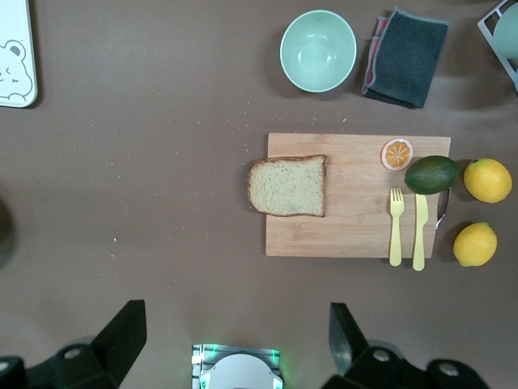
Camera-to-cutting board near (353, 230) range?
~60.5 cm
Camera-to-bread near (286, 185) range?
~56.6 cm
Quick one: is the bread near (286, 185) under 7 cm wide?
No
